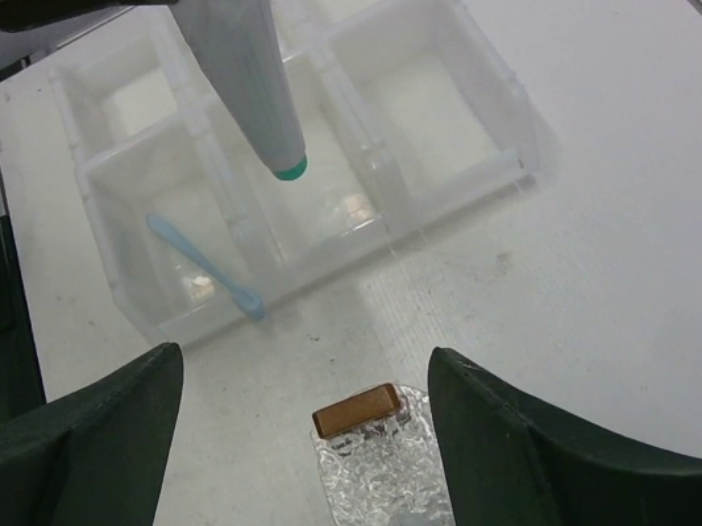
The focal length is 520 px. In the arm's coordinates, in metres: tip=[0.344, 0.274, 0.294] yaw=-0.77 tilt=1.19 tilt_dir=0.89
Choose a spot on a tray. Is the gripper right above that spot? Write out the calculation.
Tray: pixel (354, 502)
Going straight down, the gripper lands at: (375, 419)
Error right in the picture ≈ -0.026 m
Error up in the picture ≈ -0.058 m
Picture right, in the arm's axes = (cos(yaw), sin(yaw)) = (cos(-0.77), sin(-0.77)) = (0.718, -0.696)
Picture up, in the arm's axes = (-sin(yaw), cos(yaw)) = (0.696, 0.718)
Move = error right × picture right + error up × picture up = -0.026 × (0.718, -0.696) + (-0.058) × (0.696, 0.718) = (-0.059, -0.024) m
Goal = tip + move = (0.344, 0.274) + (-0.059, -0.024) = (0.285, 0.250) m
Length of the move = √((-0.059)² + (-0.024)²) = 0.064 m
Lined up (within 0.02 m)? 0.064 ≥ 0.02, so no
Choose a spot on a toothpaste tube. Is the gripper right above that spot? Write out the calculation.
Toothpaste tube: pixel (243, 71)
Going straight down, the gripper lands at: (375, 419)
Error right in the picture ≈ -0.044 m
Error up in the picture ≈ 0.153 m
Picture right, in the arm's axes = (cos(yaw), sin(yaw)) = (cos(-0.77), sin(-0.77)) = (0.718, -0.696)
Picture up, in the arm's axes = (-sin(yaw), cos(yaw)) = (0.696, 0.718)
Move = error right × picture right + error up × picture up = -0.044 × (0.718, -0.696) + 0.153 × (0.696, 0.718) = (0.075, 0.140) m
Goal = tip + move = (0.344, 0.274) + (0.075, 0.140) = (0.419, 0.414) m
Length of the move = √(0.075² + 0.140²) = 0.159 m
Lined up (within 0.02 m)? 0.159 ≥ 0.02, so no
